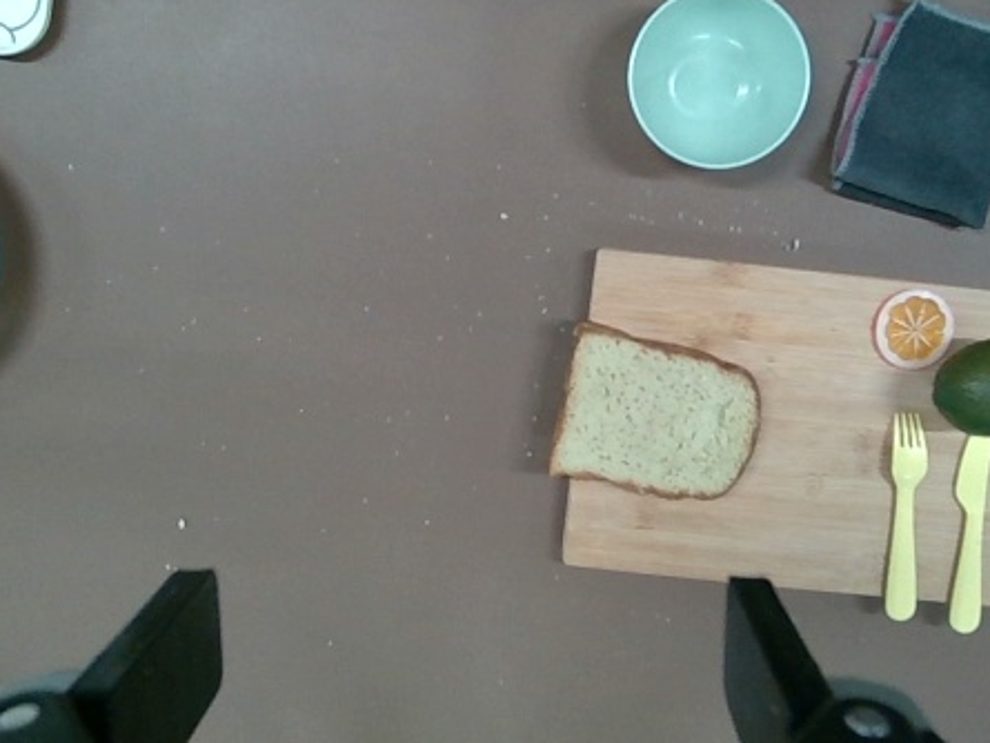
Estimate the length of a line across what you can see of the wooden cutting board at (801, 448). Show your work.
Actual span ≈ 23.7 cm
Edges: (788, 585), (820, 271)
Apparent span = √((820 - 788)² + (585 - 271)²) = 316 px
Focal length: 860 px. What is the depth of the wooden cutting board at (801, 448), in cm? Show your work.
Distance from the camera = focal length · actual span / apparent span = 860 · 23.7 / 316 = 64.5 cm
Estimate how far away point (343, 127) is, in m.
0.622
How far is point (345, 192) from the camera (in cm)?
62.7
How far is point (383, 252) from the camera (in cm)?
63.2
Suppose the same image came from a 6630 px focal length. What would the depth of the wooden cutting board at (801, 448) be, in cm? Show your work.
Distance from the camera = focal length · actual span / apparent span = 6630 · 23.7 / 316 = 497.2 cm
